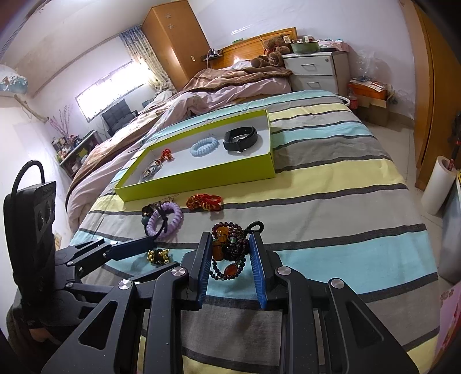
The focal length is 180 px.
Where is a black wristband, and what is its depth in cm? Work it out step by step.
Location: (247, 142)
Endpoints: (223, 144), (257, 134)
Apparent size = √((257 − 223)² + (144 − 134)²) = 35 px
True size ≈ 5.4 cm
Depth = focal length × true size / apparent size = 180 × 5.4 / 35 = 27.8 cm
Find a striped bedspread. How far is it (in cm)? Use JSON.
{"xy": [336, 211], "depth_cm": 14.0}
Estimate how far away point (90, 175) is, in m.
0.686
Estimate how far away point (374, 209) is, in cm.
12.2
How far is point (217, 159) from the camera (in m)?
0.271
